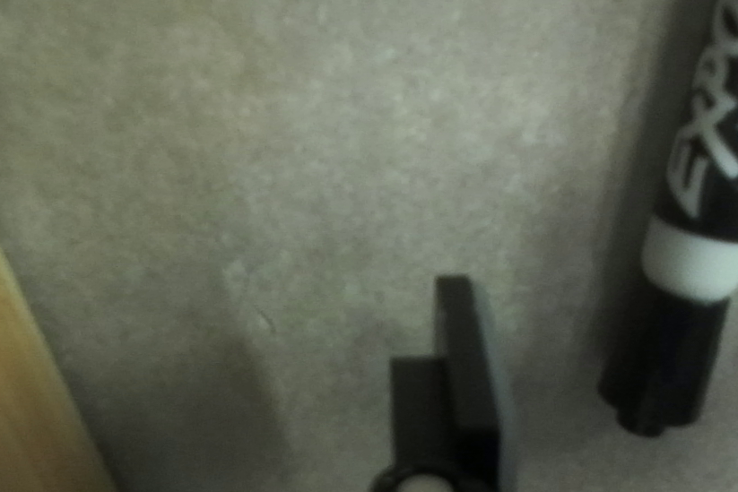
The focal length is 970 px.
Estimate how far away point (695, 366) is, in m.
0.161
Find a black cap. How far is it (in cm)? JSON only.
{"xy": [668, 345], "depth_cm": 16.0}
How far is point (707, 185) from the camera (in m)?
0.149
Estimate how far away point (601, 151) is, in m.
0.165
